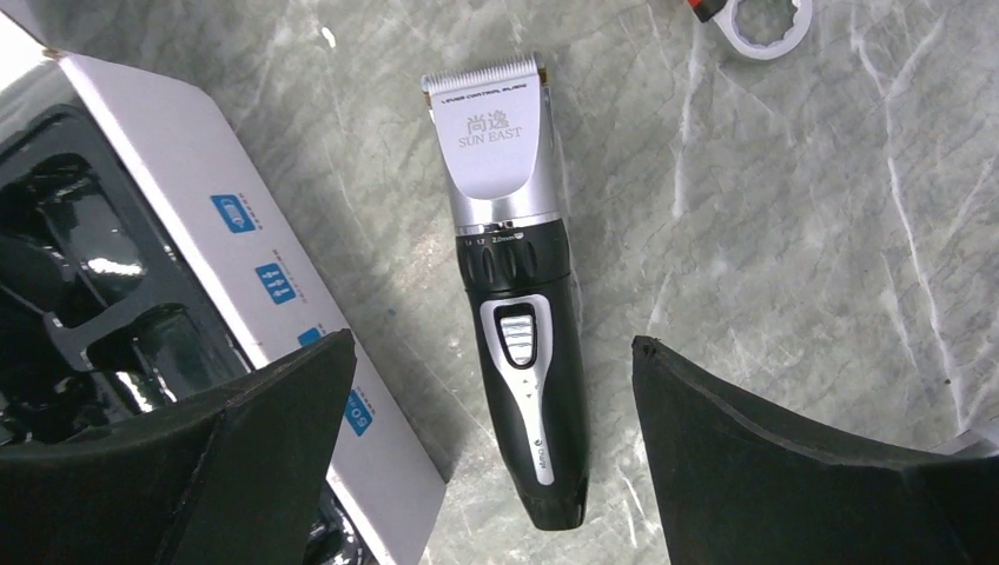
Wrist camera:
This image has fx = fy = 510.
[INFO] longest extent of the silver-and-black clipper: 177 millimeters.
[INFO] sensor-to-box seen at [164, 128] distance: 176 millimeters.
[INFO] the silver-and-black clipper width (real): 35 millimeters.
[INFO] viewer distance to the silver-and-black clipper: 174 millimeters.
